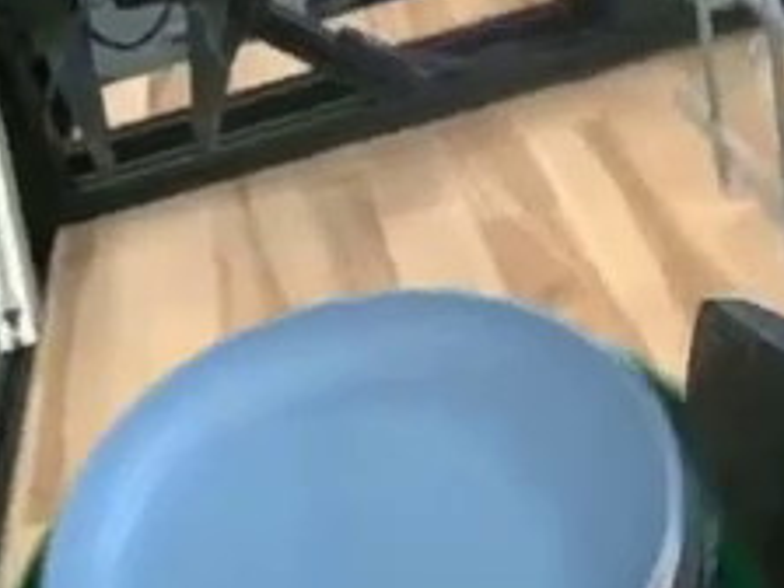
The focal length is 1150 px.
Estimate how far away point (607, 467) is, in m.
0.35
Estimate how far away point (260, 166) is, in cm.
67.8
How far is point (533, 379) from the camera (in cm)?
38.9
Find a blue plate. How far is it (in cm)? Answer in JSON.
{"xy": [362, 565], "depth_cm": 36.0}
